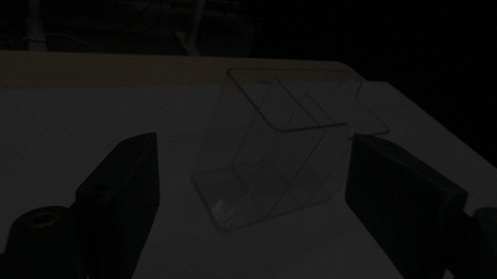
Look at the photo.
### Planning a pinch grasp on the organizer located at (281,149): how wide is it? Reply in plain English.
I'd put it at 14.5 cm.

